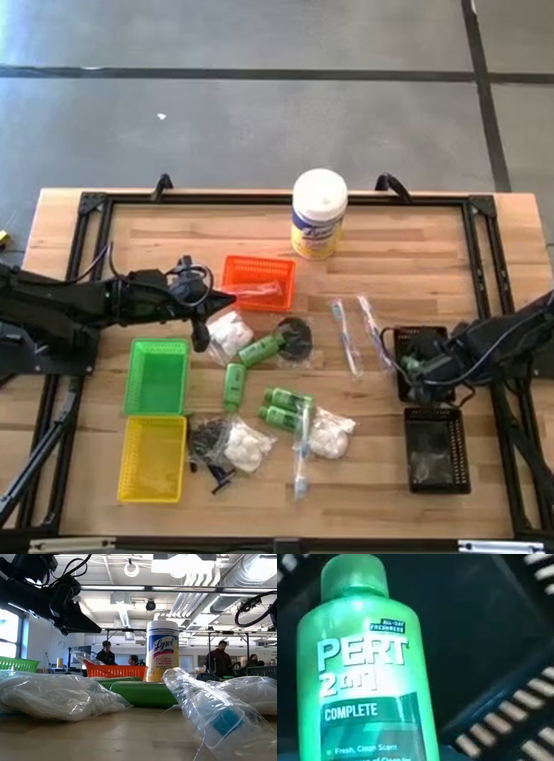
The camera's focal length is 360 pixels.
Operator: What depth would a depth sensor at the camera report for the point at (x=552, y=573)?
Robot: ~0.141 meters
Operator: How far is the point at (x=445, y=606) located from the green shampoo bottle at (x=365, y=712)?
Robot: ~0.072 meters
Operator: ok so the green shampoo bottle at (x=365, y=712) and the point at (x=553, y=663), which one is further away from the camera in this shot
Robot: the point at (x=553, y=663)
Operator: Distance from camera to the point at (x=441, y=604) minus distance to the point at (x=309, y=663): what is it?
Robot: ~0.050 meters
Operator: Where along the depth axis is the point at (x=284, y=608), counting from the camera?
Robot: ~0.130 meters
Operator: How far from the camera would you say the point at (x=445, y=606) is?
Robot: ~0.146 meters
Operator: Depth estimate for the point at (x=538, y=564), please.
Robot: ~0.142 meters
